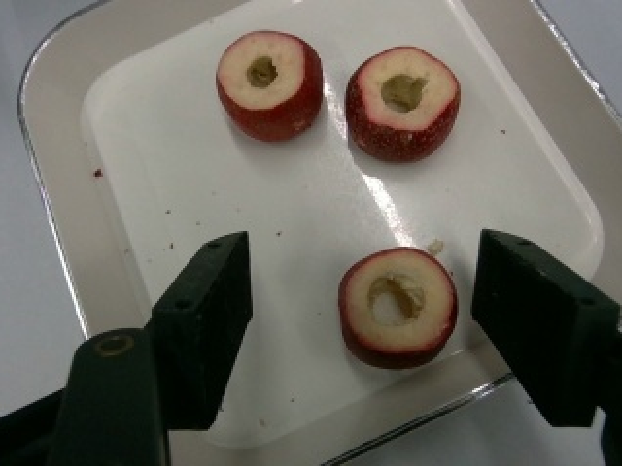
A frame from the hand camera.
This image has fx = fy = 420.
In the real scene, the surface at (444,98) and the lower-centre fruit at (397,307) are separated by 5.7 cm, point to point.
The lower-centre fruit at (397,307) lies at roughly 10.5 cm from the camera.
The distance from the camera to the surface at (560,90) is 11.6 cm.
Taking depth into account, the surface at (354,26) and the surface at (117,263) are 10.8 cm apart.
